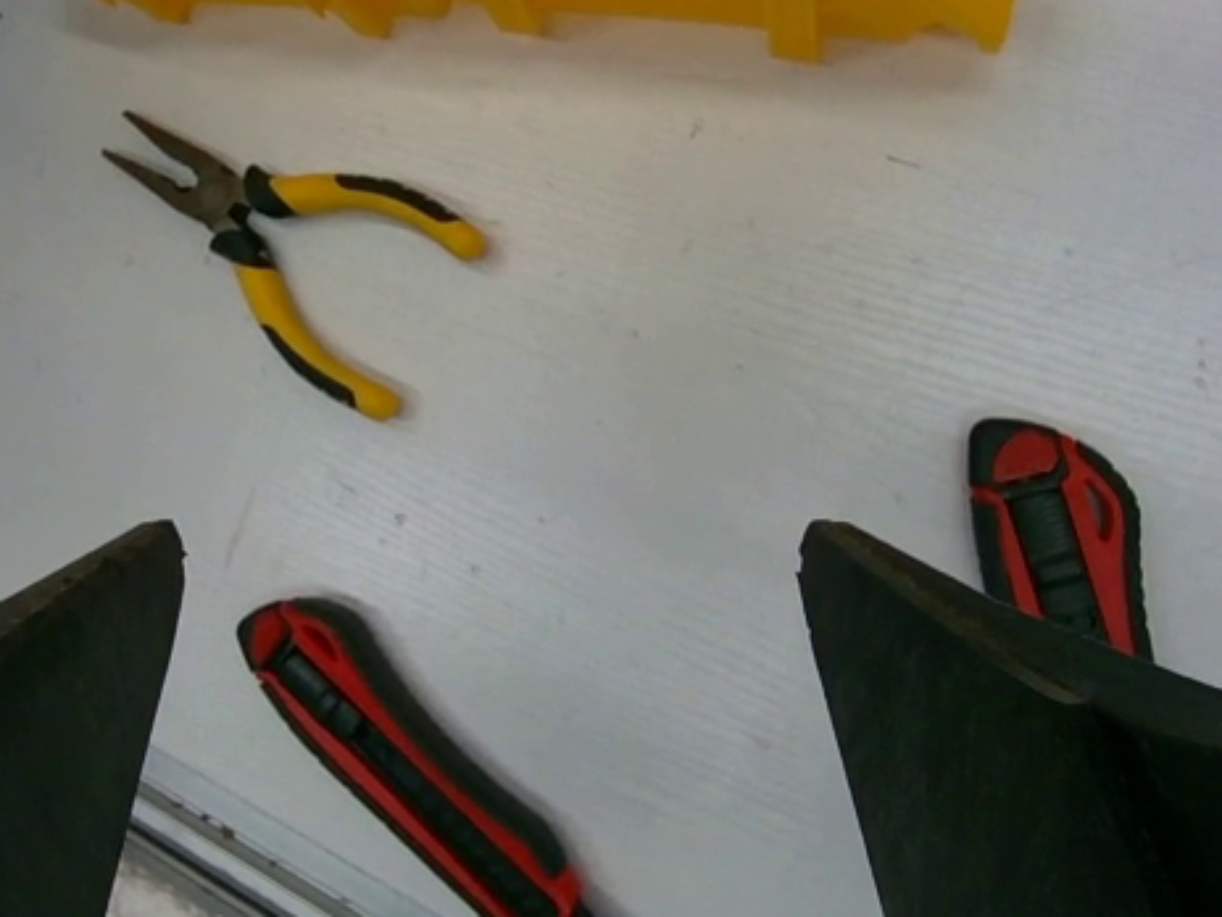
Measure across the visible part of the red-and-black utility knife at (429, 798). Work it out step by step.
Actual span: about 3.3 cm
Opposite edges: (392, 832), (470, 761)
Span in pixels = sqrt((470 - 392)^2 + (832 - 761)^2) = 105 px
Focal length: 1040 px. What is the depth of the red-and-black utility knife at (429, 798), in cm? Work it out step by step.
Distance = focal length * actual span / span in pixels = 1040 * 3.3 / 105 = 32.7 cm
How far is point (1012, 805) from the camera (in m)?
0.09
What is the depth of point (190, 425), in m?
0.38
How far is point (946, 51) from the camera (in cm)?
30.1
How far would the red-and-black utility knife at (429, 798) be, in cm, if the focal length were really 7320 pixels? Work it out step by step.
Distance = focal length * actual span / span in pixels = 7320 * 3.3 / 105 = 230.1 cm
